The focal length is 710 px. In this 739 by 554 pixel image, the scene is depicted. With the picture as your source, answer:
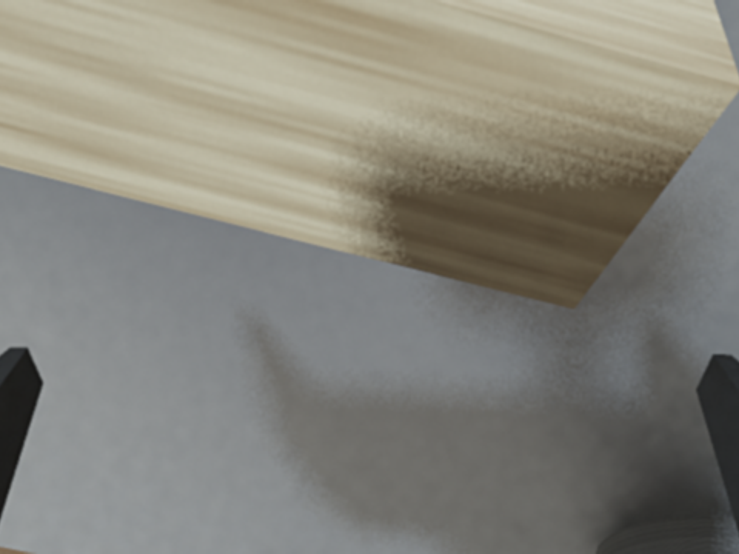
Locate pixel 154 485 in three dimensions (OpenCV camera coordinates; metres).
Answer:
(-0.097, 0.095, 0.323)

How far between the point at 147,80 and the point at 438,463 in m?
0.210

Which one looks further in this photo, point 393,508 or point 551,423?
point 393,508

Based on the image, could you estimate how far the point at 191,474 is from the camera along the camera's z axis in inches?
12.11

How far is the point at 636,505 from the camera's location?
271mm

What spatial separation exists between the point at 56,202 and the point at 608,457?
19.3 cm

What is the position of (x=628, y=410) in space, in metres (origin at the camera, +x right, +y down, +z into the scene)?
(0.080, 0.041, 0.223)

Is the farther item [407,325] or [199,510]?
[199,510]

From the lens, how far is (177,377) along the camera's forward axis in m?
0.246

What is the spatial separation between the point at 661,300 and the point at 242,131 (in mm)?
130

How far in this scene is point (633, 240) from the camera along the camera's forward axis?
168 mm

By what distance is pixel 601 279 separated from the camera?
7.07 inches

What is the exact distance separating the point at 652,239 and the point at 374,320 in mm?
78

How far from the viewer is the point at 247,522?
342 millimetres

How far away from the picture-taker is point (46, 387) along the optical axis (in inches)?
10.41

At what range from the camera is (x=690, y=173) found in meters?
0.151
